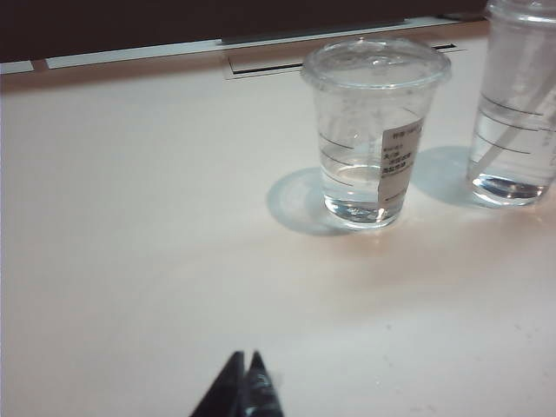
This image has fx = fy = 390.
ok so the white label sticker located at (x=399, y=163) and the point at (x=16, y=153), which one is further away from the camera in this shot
the point at (x=16, y=153)
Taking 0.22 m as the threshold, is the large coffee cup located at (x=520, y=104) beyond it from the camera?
yes
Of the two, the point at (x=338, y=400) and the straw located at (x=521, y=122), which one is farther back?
The straw located at (x=521, y=122), I'd say.
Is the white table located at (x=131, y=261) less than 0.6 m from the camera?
yes
